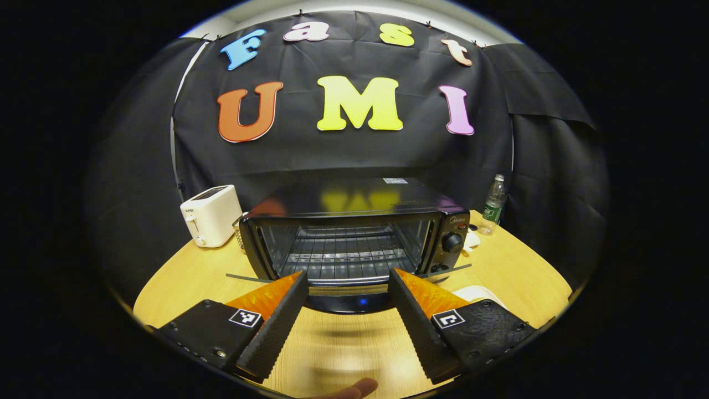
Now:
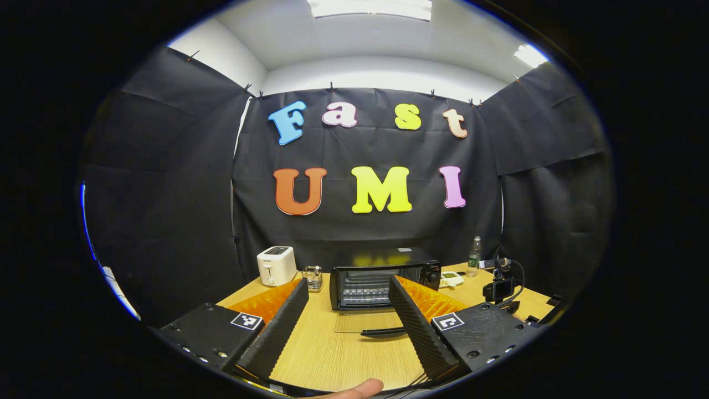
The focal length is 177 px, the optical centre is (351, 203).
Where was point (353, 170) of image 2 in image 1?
[320, 80]
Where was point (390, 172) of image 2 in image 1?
[372, 83]
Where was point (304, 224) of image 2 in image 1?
[254, 153]
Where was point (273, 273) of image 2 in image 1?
[201, 228]
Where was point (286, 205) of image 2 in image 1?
[230, 132]
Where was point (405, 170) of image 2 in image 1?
[393, 82]
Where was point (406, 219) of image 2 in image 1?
[395, 141]
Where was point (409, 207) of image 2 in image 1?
[398, 125]
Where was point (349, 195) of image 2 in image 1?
[313, 109]
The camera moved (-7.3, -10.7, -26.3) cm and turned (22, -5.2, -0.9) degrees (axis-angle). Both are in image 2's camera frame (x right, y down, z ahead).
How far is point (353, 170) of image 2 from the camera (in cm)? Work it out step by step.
In image 1: (320, 80)
Lens distortion: too large to triangulate
Estimated depth: about 96.8 cm
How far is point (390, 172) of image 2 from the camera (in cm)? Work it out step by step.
In image 1: (372, 83)
Lens distortion: too large to triangulate
Estimated depth: about 97.3 cm
